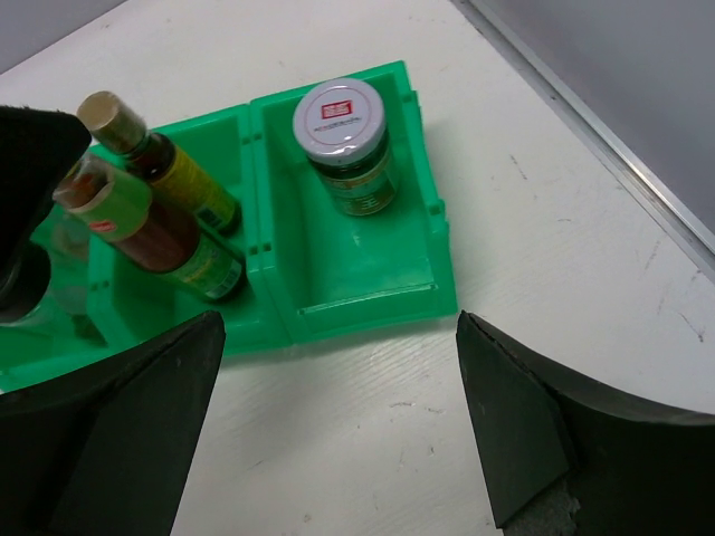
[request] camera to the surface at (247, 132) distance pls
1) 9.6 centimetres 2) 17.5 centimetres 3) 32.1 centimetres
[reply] 3
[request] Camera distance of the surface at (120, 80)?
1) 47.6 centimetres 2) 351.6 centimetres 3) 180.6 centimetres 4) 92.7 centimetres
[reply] 1
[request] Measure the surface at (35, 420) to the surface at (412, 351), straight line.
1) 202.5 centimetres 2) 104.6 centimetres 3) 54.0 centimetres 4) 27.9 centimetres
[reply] 4
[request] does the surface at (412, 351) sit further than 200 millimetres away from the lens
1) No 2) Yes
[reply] 2
